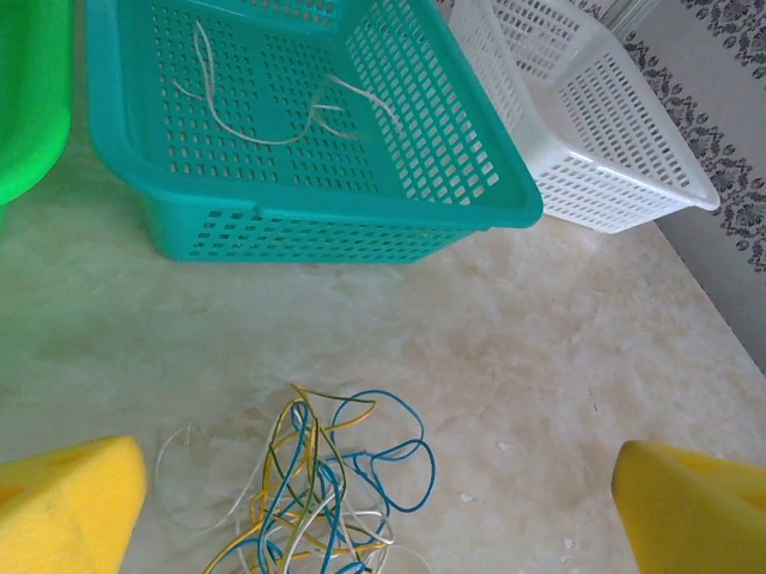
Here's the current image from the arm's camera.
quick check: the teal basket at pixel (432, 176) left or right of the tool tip Right
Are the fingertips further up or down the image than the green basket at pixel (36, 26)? Down
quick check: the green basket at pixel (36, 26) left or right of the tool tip Left
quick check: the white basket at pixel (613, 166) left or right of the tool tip Right
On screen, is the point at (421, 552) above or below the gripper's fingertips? Below
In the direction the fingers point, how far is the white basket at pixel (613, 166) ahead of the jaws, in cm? 33.9 centimeters
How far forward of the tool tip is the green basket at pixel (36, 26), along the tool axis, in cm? 16.9 centimeters
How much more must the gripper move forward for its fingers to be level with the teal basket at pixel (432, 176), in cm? 31.1 centimeters
